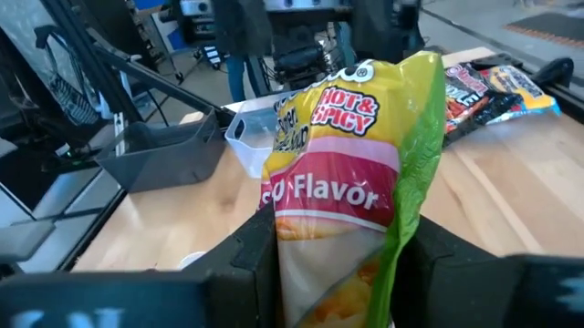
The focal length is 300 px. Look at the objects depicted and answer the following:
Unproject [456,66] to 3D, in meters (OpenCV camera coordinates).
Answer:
(0.263, -0.154, 0.466)

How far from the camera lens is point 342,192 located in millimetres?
72

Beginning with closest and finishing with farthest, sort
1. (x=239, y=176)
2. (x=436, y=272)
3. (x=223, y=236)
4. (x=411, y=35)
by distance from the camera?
(x=436, y=272) → (x=411, y=35) → (x=223, y=236) → (x=239, y=176)

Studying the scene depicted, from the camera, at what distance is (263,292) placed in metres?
0.068

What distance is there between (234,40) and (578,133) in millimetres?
444

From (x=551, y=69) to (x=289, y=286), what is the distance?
0.585 metres

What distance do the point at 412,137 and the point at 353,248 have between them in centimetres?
3.2

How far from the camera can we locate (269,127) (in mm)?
567

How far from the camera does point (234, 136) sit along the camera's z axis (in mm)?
500

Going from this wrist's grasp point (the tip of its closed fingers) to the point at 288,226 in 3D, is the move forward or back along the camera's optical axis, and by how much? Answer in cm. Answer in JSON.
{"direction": "back", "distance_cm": 3.2}

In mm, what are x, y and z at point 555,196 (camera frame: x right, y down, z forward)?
(279, 35, 310)

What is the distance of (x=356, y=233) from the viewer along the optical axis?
0.230ft

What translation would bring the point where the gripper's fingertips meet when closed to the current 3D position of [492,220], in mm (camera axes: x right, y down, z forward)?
(200, 42, 198)

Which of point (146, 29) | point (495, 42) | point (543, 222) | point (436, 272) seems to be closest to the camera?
point (436, 272)

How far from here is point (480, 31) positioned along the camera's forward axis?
3.005 m

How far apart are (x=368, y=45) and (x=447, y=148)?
28.9 cm

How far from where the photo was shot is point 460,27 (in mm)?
3234

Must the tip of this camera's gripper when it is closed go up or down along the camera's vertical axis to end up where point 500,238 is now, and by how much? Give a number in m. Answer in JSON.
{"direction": "down", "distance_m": 0.056}

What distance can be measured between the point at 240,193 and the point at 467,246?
1.346 feet

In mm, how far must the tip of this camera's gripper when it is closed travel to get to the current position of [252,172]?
374

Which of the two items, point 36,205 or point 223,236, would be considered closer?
point 223,236

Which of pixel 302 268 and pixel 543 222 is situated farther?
pixel 543 222

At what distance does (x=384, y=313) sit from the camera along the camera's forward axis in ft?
0.234

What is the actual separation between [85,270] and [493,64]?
744mm

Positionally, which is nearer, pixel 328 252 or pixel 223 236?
pixel 328 252

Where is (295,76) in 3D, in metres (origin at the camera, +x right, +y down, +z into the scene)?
(0.008, -0.160, 0.544)

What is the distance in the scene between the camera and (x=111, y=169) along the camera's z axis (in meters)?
0.507
